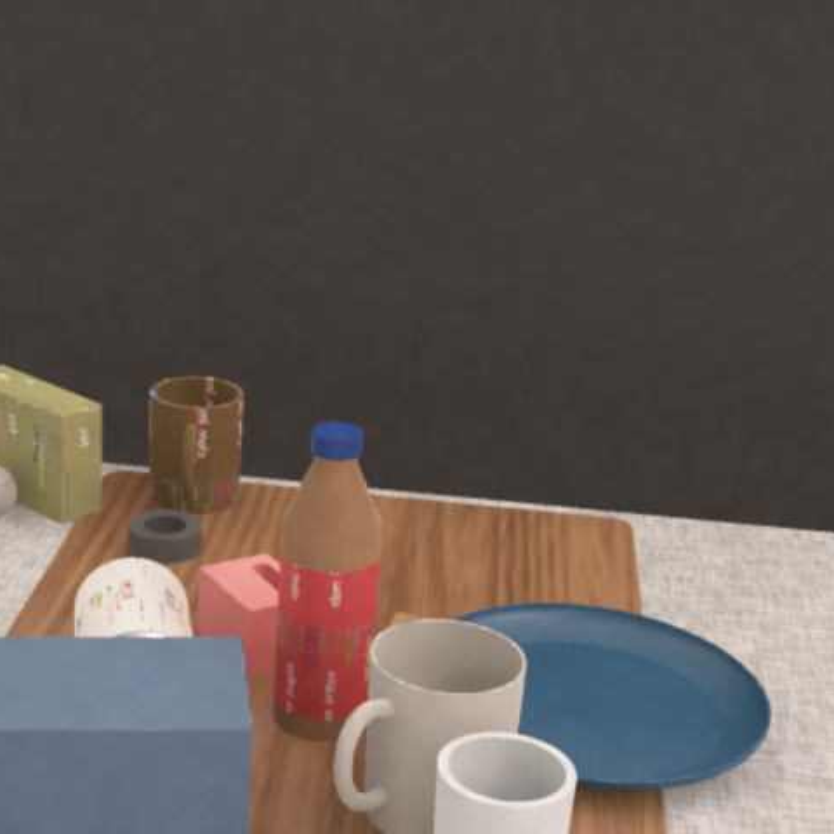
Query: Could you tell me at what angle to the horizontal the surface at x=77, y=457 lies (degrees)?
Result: 90
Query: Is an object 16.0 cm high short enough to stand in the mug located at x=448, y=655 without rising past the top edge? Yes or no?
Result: no
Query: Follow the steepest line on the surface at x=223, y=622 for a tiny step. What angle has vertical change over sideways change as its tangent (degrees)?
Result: 90
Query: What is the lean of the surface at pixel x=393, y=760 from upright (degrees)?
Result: 2
